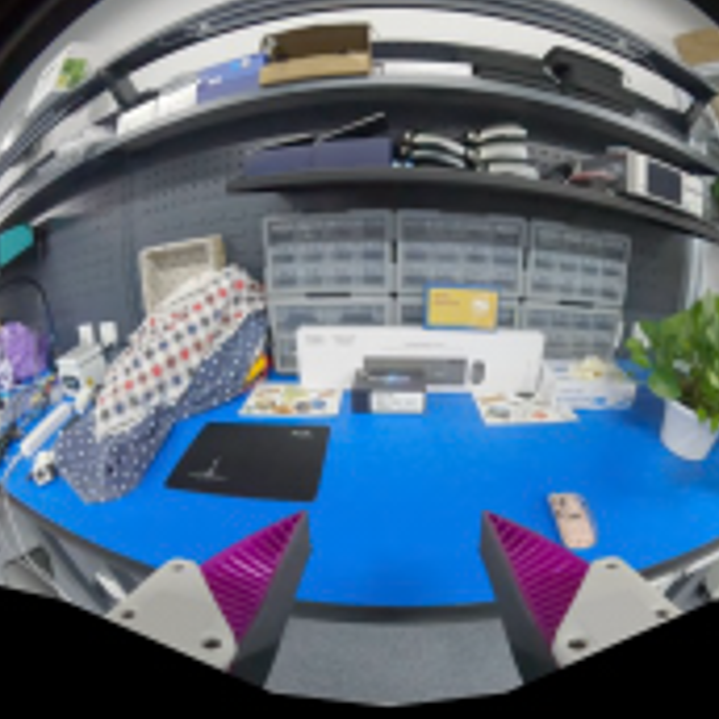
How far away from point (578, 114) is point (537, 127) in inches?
6.46

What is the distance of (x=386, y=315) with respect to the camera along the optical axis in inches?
31.90

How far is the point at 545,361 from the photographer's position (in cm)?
76.9

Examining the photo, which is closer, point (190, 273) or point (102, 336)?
point (190, 273)

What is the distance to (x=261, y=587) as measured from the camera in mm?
94

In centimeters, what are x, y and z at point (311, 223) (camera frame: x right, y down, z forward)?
(-10.8, -29.5, 75.3)

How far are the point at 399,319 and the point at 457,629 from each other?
1.057 m

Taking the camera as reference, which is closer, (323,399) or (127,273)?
(323,399)

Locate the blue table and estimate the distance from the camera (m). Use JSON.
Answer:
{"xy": [403, 495], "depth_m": 0.497}

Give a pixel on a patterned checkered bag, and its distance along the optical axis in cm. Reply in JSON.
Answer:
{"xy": [152, 369], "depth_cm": 65.1}

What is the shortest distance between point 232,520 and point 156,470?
0.209 metres

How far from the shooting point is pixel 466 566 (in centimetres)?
36.7

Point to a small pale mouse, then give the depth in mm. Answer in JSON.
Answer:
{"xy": [570, 520], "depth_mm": 388}

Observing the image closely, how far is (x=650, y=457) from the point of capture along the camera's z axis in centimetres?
49.7

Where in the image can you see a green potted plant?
(716, 369)

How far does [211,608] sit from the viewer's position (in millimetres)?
77

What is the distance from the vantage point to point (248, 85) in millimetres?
609

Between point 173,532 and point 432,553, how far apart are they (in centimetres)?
35.4

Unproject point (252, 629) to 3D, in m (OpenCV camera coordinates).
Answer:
(-0.030, 0.070, 0.073)

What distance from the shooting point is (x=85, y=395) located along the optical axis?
2.454 feet

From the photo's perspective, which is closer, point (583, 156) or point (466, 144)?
point (466, 144)
